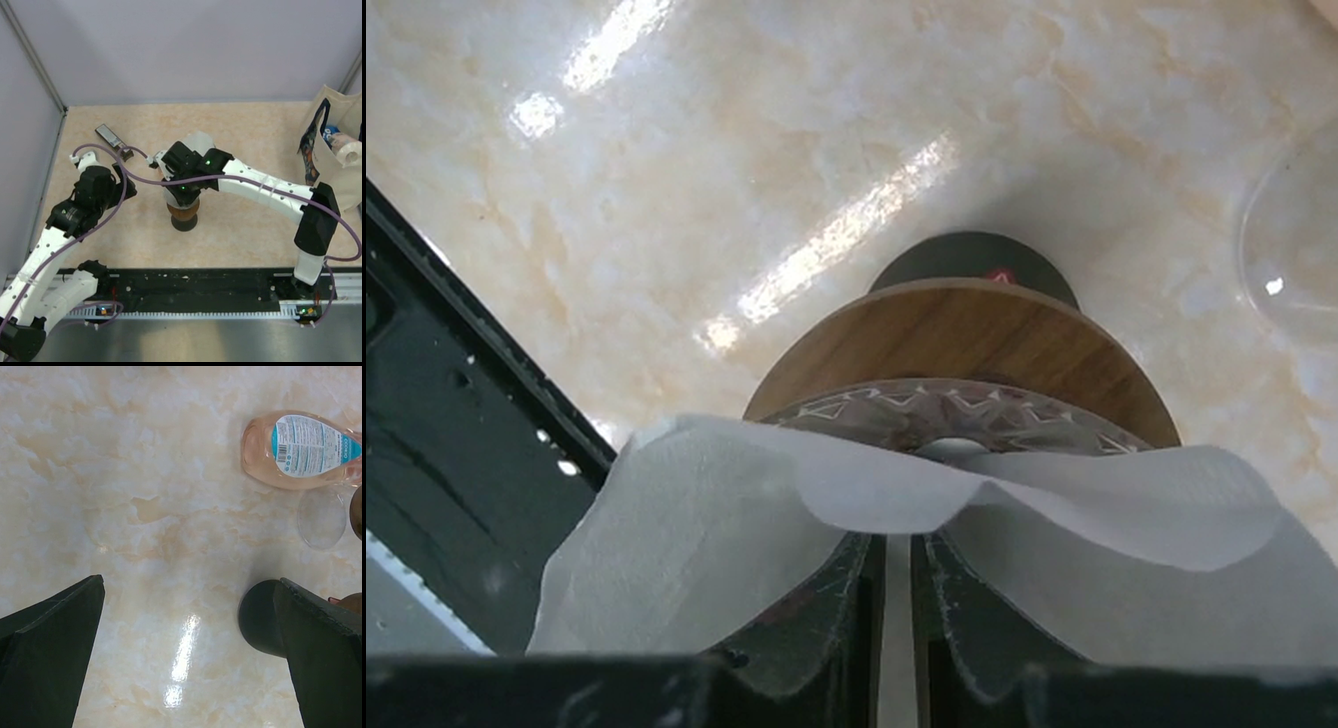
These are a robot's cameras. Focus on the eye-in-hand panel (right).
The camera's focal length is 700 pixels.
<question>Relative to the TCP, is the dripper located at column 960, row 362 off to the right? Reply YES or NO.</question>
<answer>YES</answer>
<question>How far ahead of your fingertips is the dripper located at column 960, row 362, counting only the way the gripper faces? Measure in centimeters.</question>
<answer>approximately 1.7 cm</answer>
